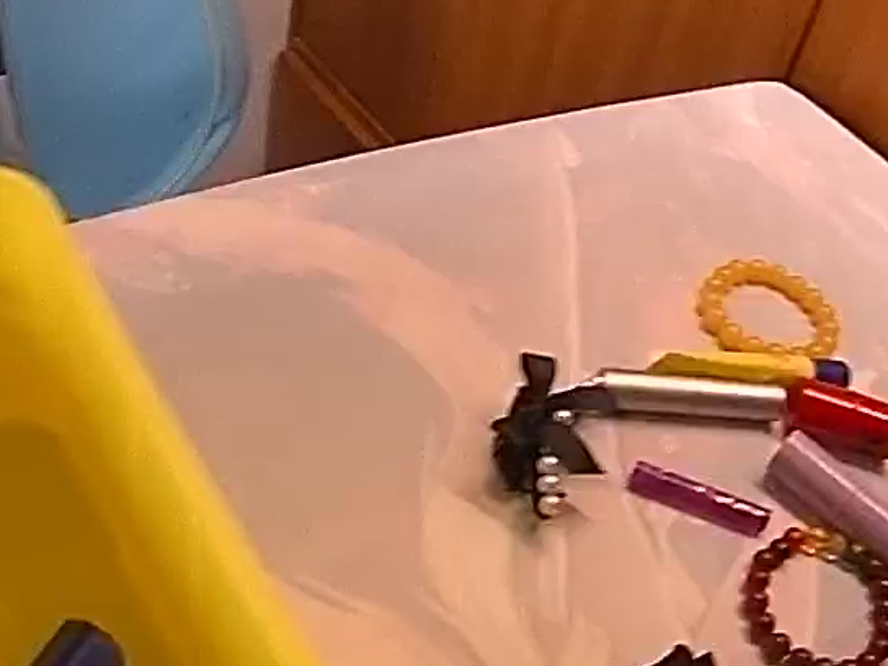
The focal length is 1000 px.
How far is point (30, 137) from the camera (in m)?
0.780
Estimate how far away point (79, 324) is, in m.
0.258
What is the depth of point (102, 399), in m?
0.268
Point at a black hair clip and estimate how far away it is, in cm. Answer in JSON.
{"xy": [532, 438], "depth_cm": 37.2}
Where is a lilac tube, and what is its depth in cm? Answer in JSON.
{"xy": [805, 474], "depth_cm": 40.2}
